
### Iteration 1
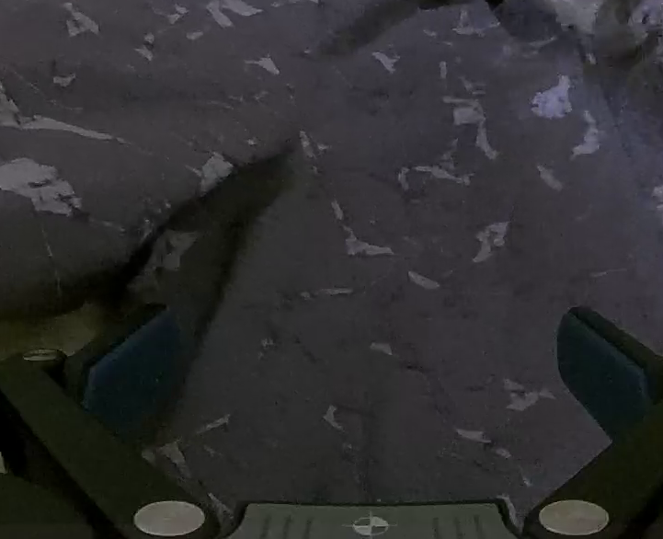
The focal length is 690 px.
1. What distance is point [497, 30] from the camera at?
Maybe 12.4 inches.
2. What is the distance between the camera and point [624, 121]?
It's 12.3 inches away.

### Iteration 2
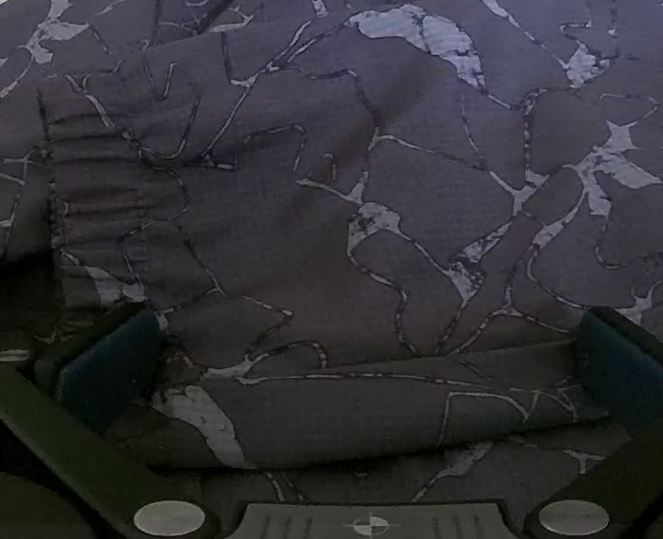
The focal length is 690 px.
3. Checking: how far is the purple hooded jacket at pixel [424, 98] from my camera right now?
I'd say 6.9 inches.
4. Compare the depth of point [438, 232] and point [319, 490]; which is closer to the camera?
Point [319, 490].

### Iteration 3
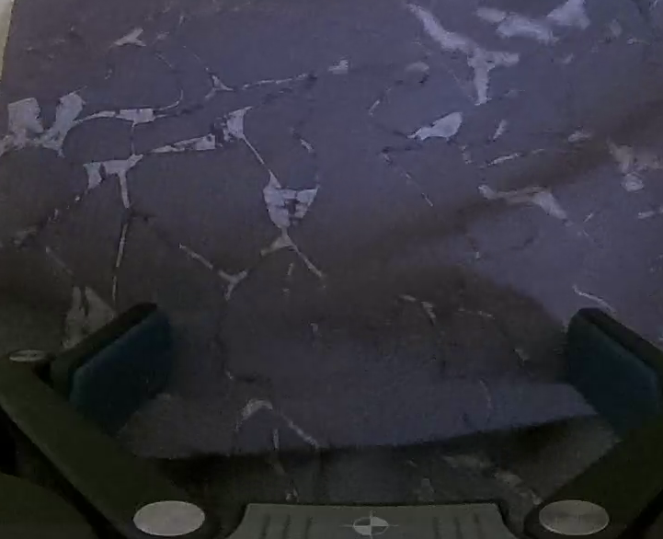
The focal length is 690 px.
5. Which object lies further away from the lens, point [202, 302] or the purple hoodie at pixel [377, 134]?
The purple hoodie at pixel [377, 134] is further away.
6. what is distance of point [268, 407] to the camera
That's 5.6 inches.
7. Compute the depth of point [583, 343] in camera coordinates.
Roughly 5.0 inches from the viewpoint.
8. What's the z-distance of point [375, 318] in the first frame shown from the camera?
Depth: 7.6 inches.
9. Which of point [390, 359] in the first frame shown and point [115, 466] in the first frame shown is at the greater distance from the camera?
It's point [390, 359] in the first frame shown.
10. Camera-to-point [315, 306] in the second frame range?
I'd say 5.5 inches.
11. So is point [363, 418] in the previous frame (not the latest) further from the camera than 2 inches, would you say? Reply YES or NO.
YES
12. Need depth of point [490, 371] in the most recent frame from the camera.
I'd say 5.6 inches.
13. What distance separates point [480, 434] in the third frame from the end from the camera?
It's about 7.1 inches away.
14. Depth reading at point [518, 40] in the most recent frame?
9.4 inches.
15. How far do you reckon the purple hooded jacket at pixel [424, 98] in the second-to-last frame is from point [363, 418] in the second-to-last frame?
Approximately 3.6 inches.
